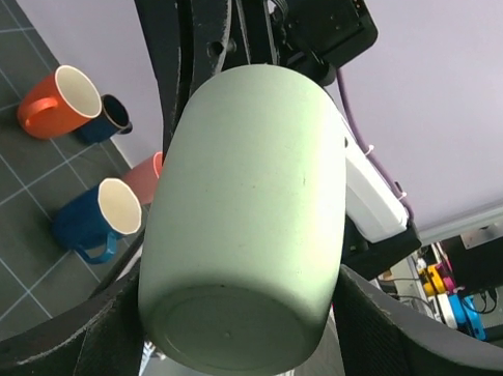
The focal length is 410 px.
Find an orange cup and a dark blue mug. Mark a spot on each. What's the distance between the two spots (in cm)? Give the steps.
Orange cup: at (65, 99), depth ≈ 55.1 cm
Dark blue mug: at (107, 213), depth ≈ 54.5 cm
Offset across the image ≈ 16.7 cm
Depth offset = 55.1 − 54.5 = 0.6 cm
Straight-line distance = √(offset across the image² + depth offset²) = √(16.7² + 0.6²) = 16.7 cm
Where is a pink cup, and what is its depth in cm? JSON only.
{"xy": [143, 175], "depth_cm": 70.4}
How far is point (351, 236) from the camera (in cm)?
52.6
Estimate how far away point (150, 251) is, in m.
0.12
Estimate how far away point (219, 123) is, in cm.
13.4
